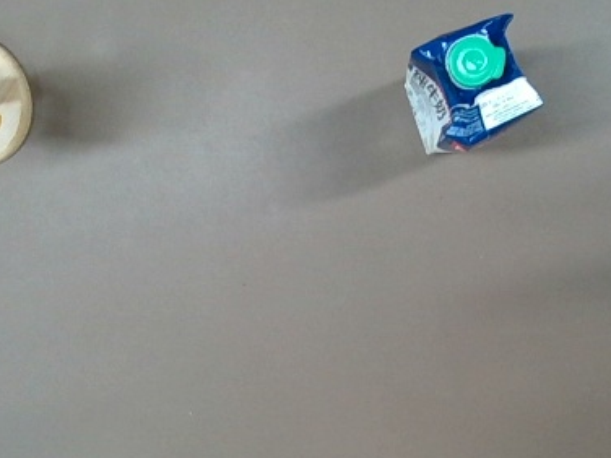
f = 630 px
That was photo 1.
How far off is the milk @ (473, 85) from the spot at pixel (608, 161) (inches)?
9.9 inches
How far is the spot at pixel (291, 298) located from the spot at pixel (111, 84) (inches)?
10.7 inches
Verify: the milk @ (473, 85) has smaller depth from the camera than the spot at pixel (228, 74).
yes
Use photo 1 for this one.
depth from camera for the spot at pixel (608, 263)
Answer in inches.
23.3 inches
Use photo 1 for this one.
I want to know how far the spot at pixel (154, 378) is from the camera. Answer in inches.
26.6 inches
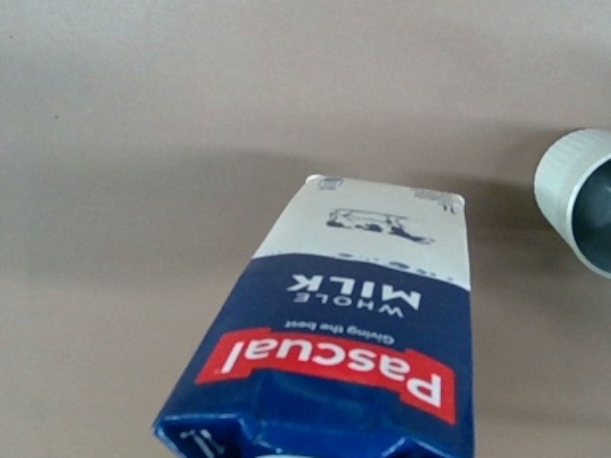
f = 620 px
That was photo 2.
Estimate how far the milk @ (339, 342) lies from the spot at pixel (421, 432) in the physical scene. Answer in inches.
1.2 inches
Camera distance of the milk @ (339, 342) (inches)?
5.5 inches
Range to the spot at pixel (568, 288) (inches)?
17.7 inches
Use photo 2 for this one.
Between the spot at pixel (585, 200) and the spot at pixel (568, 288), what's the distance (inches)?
2.7 inches
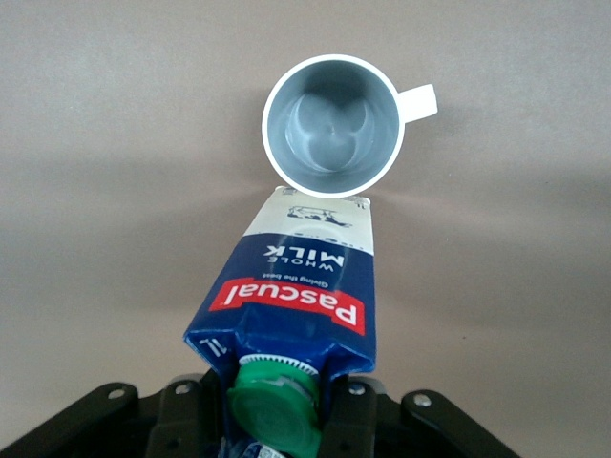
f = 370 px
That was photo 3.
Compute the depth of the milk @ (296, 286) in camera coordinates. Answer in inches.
5.5 inches
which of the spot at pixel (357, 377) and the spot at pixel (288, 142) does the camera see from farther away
the spot at pixel (288, 142)
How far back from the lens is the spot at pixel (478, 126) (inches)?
11.7 inches
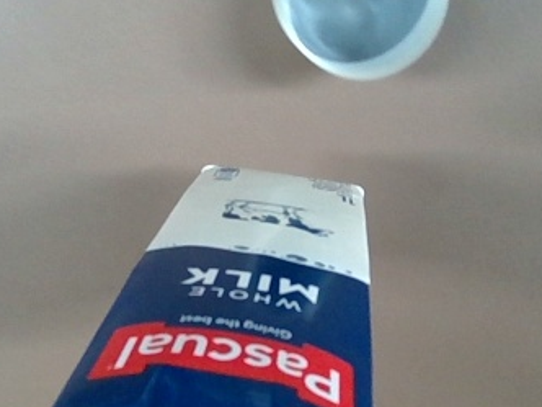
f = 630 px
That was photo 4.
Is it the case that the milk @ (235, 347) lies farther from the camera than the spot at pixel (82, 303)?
no
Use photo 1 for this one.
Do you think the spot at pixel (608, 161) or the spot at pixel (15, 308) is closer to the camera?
the spot at pixel (608, 161)
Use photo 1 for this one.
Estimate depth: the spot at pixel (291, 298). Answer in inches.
25.3 inches
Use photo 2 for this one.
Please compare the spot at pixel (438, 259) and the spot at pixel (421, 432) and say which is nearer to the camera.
the spot at pixel (421, 432)
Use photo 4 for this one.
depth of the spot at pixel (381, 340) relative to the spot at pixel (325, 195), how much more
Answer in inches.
9.4 inches
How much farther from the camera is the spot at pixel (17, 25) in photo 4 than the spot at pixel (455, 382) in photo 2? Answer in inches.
11.4 inches
